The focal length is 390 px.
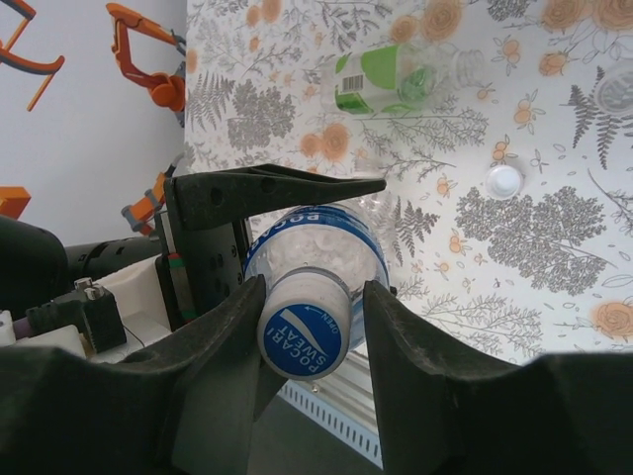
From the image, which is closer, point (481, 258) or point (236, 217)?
point (236, 217)

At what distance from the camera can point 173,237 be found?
15.9 cm

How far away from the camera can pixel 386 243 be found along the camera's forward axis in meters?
0.45

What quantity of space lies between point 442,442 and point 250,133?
0.58 meters

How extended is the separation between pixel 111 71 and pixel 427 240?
2.014 ft

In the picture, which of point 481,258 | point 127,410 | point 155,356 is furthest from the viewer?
point 481,258

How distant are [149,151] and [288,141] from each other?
35.6cm

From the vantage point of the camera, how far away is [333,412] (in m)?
0.53

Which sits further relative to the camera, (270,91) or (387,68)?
(270,91)

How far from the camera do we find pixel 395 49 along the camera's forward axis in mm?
350

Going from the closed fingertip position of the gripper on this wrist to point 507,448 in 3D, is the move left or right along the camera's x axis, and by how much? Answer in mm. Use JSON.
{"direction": "right", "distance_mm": 21}

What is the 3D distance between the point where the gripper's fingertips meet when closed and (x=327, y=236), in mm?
22

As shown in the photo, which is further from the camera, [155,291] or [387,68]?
[387,68]

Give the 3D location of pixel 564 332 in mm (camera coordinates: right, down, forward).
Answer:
(211, 83, 330)

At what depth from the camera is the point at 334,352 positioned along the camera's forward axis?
0.12 m

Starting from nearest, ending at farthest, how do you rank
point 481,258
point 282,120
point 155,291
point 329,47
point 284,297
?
point 284,297 < point 155,291 < point 481,258 < point 329,47 < point 282,120

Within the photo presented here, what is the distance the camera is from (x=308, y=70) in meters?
0.50

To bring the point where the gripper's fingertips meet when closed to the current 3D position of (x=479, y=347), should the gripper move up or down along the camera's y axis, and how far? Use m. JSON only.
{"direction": "down", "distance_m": 0.092}

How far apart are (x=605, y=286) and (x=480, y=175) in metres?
0.14

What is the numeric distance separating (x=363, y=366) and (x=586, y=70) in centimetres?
38.0

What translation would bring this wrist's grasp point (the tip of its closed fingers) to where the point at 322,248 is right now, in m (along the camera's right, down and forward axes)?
(0.004, -0.014, 0.006)

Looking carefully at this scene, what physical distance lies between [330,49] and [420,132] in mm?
164

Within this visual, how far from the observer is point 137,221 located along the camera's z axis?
75.8cm

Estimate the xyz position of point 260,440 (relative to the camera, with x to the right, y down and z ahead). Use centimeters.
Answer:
(-9.8, 34.6, 65.2)

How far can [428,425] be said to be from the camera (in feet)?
0.19

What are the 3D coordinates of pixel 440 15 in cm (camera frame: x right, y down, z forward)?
(11.9, -21.5, 37.5)

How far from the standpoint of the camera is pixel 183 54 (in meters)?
0.76
